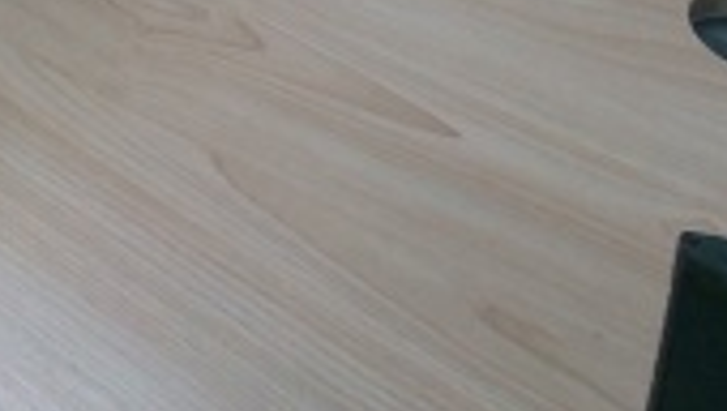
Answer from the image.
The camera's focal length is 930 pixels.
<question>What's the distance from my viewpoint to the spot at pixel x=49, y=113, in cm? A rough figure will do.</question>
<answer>~29 cm</answer>
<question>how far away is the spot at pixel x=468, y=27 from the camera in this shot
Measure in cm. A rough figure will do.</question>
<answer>~33 cm</answer>
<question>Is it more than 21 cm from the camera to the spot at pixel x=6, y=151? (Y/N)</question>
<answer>Y</answer>
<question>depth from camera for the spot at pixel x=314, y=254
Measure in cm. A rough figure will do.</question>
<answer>~27 cm</answer>
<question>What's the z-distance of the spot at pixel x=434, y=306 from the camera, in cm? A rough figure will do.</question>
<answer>~26 cm</answer>
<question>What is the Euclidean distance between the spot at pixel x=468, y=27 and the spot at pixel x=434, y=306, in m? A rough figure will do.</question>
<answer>~0.11 m</answer>
